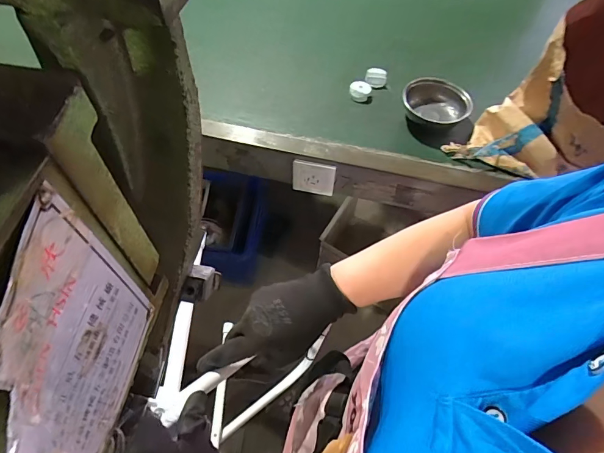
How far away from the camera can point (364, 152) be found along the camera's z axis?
30.45 inches

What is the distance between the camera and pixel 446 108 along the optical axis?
2.818 ft

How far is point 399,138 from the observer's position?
80.8 cm

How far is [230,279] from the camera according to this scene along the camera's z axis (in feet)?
4.818

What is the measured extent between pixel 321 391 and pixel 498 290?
25.9 cm

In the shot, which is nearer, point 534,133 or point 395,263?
point 395,263

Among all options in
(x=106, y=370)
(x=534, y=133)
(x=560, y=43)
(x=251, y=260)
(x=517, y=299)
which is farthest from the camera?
(x=251, y=260)

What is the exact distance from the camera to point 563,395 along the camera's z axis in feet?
0.553

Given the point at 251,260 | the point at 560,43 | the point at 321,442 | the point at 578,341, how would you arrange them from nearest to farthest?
1. the point at 578,341
2. the point at 321,442
3. the point at 560,43
4. the point at 251,260

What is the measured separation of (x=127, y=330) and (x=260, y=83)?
950 mm

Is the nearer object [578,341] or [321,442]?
[578,341]

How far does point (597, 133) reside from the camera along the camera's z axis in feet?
1.838

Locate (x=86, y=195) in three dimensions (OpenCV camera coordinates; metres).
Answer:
(-0.071, -0.010, 0.125)

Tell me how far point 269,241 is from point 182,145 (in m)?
1.775

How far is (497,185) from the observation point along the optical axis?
0.732 m

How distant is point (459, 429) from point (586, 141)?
0.594 metres

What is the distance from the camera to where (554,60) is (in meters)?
0.607

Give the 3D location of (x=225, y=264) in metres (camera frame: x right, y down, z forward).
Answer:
(-0.278, 0.138, 1.392)

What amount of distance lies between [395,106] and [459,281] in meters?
0.694

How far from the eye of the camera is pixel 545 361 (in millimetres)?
187

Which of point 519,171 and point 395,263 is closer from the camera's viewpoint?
point 395,263

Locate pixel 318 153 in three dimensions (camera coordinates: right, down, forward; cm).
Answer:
(3.3, -14.7, 77.2)

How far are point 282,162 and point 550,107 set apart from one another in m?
0.507
